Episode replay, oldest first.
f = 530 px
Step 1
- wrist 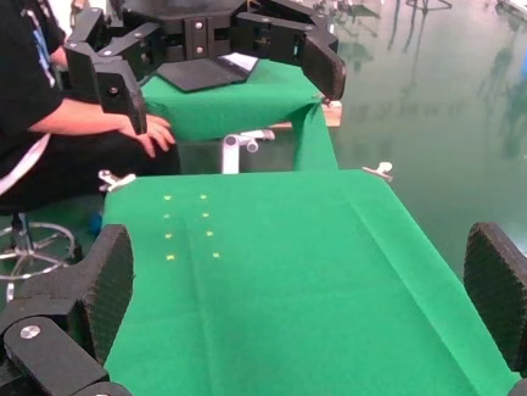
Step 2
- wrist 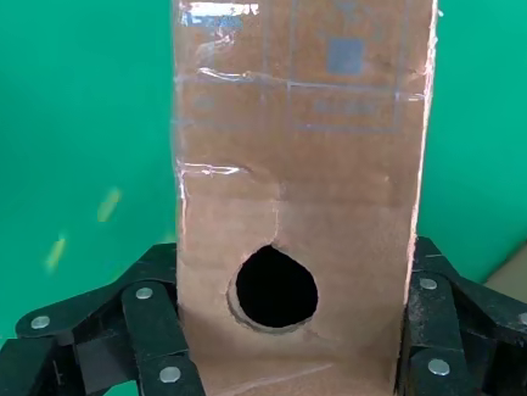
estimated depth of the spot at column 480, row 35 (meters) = 0.45
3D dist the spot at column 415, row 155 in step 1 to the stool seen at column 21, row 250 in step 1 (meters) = 1.63
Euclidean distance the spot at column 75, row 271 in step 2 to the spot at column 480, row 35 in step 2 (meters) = 0.41
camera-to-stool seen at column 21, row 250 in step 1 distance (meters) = 1.47
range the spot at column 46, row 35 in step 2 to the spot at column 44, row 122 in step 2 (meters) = 0.08
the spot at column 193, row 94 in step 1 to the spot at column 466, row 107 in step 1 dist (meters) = 1.80
